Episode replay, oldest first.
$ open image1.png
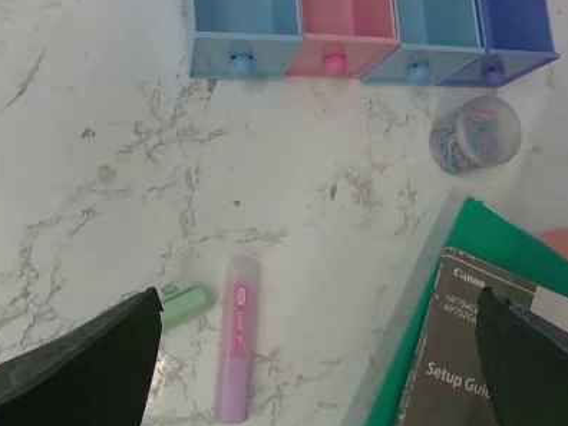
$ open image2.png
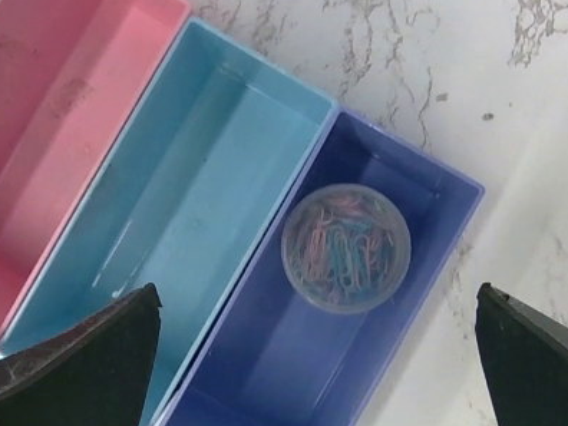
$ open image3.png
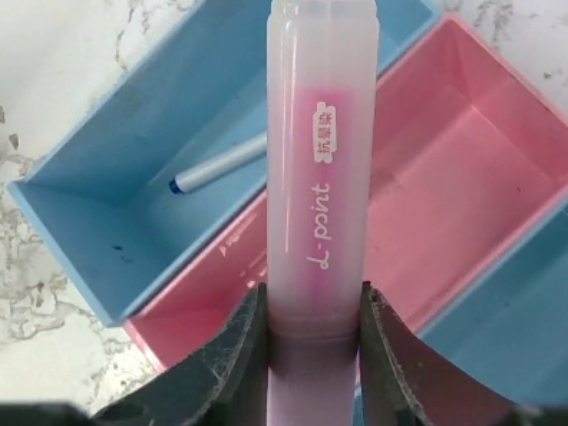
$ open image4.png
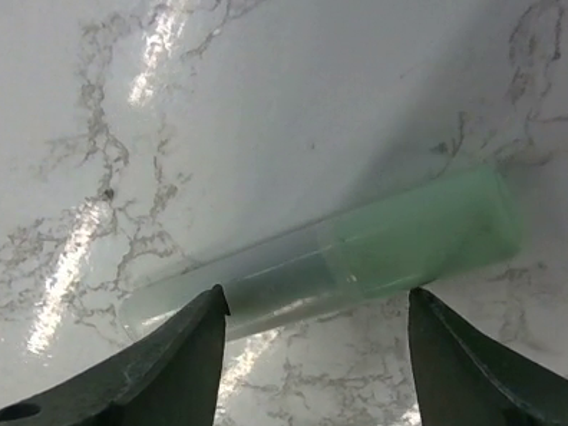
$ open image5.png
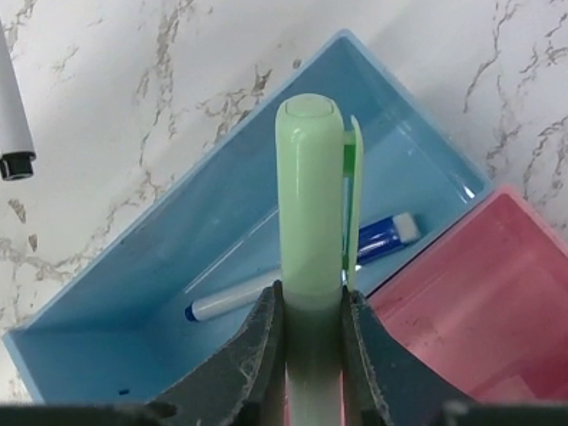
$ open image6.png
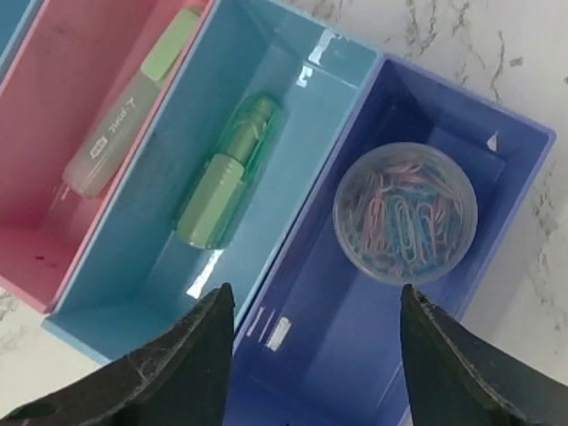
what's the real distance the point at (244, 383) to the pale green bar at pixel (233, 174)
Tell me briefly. That's roughly 0.104 meters.
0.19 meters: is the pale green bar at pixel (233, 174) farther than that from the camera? yep
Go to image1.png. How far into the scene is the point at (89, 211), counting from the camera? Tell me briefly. 0.410 meters, roughly.
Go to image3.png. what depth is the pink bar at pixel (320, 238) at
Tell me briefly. The camera is 0.126 meters from the pink bar at pixel (320, 238).
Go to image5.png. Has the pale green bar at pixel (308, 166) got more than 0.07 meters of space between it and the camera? yep
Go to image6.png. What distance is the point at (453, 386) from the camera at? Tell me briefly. About 0.088 meters from the camera.
